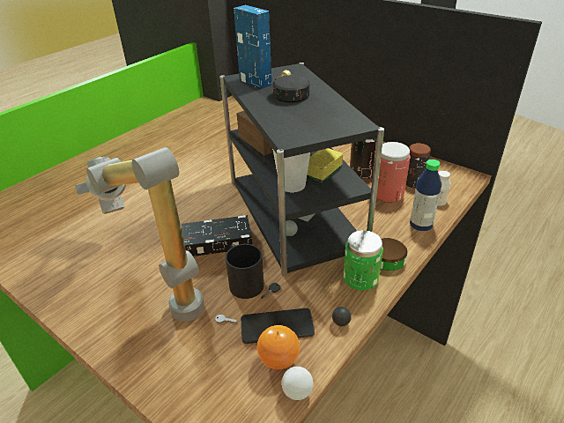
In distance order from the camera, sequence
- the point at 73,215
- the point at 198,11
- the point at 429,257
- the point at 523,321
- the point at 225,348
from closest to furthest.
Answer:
1. the point at 225,348
2. the point at 429,257
3. the point at 73,215
4. the point at 198,11
5. the point at 523,321

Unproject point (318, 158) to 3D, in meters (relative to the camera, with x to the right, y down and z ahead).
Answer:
(0.086, -0.125, 1.105)

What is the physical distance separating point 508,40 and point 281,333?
935mm

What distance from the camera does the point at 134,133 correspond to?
1.684 meters

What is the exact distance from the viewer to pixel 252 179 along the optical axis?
1.395 meters

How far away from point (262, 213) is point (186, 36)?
36.64 inches

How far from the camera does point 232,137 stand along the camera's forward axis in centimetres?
127.9

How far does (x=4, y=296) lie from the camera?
154.9 centimetres

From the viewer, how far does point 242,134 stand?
125.3 centimetres

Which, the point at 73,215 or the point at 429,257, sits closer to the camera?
the point at 429,257

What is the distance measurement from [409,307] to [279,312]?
1.066m

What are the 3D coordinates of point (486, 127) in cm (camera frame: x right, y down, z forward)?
(58.5, -24.0, 134.4)

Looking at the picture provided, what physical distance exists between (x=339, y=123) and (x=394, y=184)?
1.172 ft

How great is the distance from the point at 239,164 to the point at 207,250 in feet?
1.390

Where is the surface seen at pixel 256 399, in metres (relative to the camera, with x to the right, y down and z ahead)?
(-0.045, 0.340, 0.852)

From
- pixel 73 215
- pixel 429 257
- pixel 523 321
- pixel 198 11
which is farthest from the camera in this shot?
pixel 523 321

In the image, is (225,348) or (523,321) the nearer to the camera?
(225,348)

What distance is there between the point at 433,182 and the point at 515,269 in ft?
4.496

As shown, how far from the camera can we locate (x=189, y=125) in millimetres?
1722

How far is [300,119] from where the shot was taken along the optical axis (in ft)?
3.301

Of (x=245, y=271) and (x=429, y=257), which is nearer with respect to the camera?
(x=245, y=271)

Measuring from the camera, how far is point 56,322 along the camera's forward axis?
3.304 feet

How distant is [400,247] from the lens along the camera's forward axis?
111.5 centimetres
